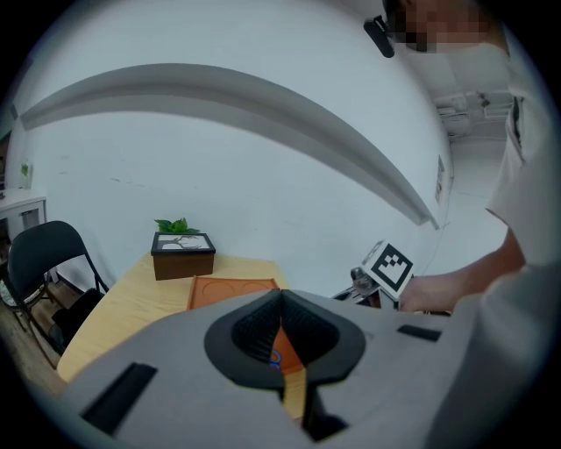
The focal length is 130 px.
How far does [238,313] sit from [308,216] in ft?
2.184

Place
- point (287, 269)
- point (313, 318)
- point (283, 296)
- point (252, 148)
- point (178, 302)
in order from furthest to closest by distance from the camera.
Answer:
point (287, 269) > point (252, 148) > point (178, 302) > point (283, 296) > point (313, 318)

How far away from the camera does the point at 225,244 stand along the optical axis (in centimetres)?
61.6

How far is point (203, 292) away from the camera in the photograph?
0.933 ft

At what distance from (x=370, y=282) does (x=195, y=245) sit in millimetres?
503

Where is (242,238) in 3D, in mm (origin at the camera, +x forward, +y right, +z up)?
(633, -187, -70)

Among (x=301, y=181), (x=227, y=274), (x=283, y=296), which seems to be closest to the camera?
(x=283, y=296)

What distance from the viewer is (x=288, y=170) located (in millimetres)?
614

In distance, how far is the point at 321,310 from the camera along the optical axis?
7.2cm

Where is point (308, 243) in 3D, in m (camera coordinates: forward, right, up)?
(0.748, 0.159, -0.113)

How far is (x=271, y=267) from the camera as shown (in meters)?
0.635

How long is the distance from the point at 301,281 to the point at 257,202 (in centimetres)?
57.1

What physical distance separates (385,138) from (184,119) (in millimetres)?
1023

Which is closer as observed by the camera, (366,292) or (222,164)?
(366,292)

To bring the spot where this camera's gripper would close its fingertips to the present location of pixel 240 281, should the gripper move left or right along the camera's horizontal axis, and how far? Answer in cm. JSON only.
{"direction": "left", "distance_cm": 12.8}

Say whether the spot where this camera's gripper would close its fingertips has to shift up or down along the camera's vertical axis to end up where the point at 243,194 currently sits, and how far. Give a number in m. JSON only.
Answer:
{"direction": "up", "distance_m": 0.188}

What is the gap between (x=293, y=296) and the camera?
0.308ft

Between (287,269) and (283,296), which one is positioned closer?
(283,296)

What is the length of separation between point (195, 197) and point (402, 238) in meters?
1.786

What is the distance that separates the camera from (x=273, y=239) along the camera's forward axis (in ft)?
2.232

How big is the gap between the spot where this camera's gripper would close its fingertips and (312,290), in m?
0.890

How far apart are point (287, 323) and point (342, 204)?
0.781m

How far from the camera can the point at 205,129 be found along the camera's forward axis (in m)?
0.460

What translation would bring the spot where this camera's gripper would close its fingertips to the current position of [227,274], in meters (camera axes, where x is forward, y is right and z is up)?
(0.377, -0.219, -0.150)

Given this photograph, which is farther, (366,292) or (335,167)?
(335,167)

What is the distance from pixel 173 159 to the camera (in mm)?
454

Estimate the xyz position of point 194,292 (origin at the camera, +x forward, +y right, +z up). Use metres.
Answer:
(0.268, -0.210, -0.168)
